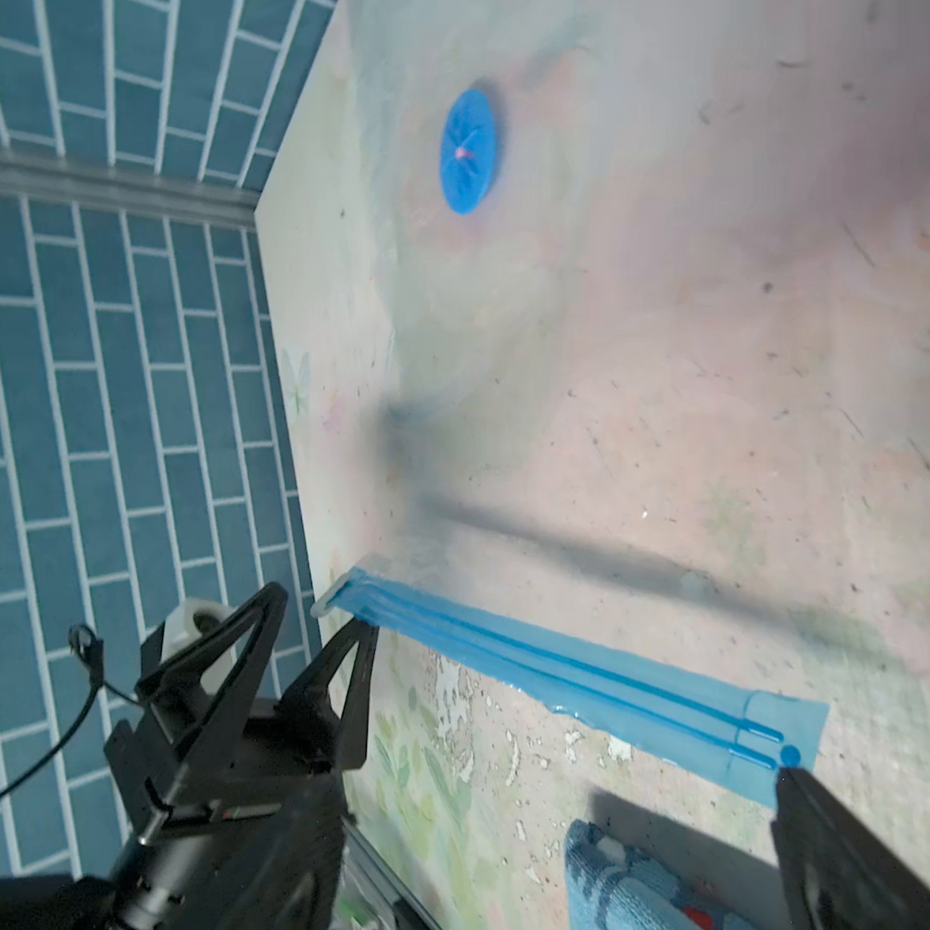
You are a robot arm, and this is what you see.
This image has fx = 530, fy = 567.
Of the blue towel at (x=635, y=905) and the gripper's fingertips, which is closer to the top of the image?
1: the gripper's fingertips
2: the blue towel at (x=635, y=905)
1: the gripper's fingertips
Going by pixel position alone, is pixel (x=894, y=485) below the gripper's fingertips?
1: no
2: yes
1: no
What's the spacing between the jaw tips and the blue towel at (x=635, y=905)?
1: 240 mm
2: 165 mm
2: 165 mm
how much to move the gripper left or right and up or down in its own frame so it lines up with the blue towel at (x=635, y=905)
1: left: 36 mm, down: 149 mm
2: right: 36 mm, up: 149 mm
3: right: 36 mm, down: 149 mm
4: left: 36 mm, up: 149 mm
3: right: 36 mm, down: 149 mm
